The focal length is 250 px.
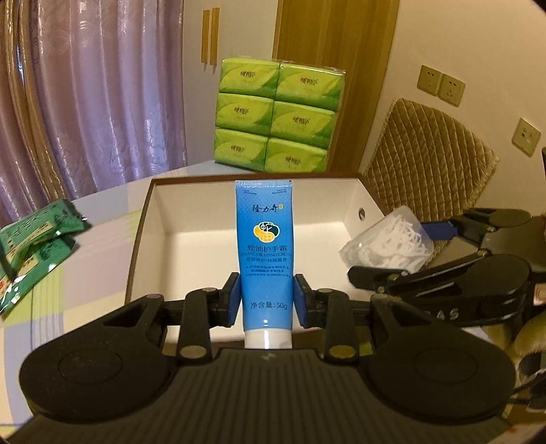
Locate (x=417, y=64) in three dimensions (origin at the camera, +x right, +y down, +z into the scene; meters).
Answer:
(0.502, -0.516, 0.637)

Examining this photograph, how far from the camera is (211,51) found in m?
0.73

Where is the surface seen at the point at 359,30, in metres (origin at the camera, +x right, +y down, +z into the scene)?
(0.269, -0.556, 0.570)

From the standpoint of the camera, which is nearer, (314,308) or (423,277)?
(314,308)

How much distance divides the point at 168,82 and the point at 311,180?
1087 millimetres

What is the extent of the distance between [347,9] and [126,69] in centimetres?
99.1

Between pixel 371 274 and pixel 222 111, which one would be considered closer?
pixel 371 274

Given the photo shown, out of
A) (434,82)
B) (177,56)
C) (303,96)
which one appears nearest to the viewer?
(303,96)

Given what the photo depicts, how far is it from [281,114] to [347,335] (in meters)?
0.49

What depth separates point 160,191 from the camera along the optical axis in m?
0.36

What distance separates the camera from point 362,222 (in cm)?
40.9

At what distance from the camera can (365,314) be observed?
0.294 ft

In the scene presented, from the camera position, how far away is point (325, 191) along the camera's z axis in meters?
0.41

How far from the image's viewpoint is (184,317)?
0.08 m

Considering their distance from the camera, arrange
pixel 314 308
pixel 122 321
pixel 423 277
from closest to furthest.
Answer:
pixel 122 321 → pixel 314 308 → pixel 423 277

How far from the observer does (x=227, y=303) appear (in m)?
0.10

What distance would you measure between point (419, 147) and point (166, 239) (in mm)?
776

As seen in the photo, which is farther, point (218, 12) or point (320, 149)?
point (218, 12)

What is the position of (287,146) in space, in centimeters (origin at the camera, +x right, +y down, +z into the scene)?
(3.8, -14.9, 51.7)

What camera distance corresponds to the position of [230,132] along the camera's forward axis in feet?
1.77

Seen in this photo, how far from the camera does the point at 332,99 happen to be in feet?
1.48

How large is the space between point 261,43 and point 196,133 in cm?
70.3

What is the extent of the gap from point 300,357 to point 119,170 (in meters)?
1.47
